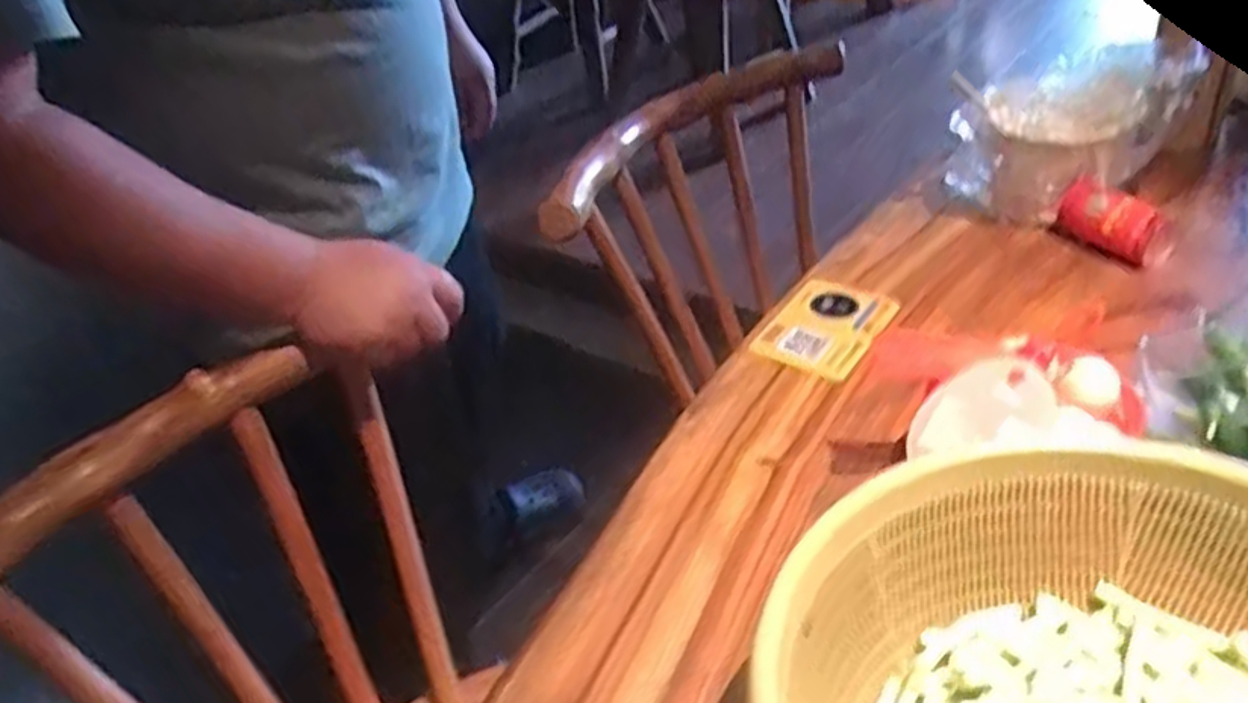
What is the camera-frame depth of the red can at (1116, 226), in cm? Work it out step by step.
Edge pixels: (1060, 199), (1158, 242)
Physical span across the view ≈ 9.8 cm
Span in the image = √((1158 - 1060)² + (242 - 199)²) = 107 px
Focal length ≈ 970 px
Depth = focal length · physical span / span in the image = 970 · 9.8 / 107 = 88.8 cm
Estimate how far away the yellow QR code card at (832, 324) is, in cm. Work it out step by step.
Edge pixels: (748, 348), (899, 304)
Physical span across the view ≈ 13.5 cm
Span in the image = √((899 - 748)² + (348 - 304)²) = 157 px
Depth = focal length · physical span / span in the image = 970 · 13.5 / 157 = 83.4 cm
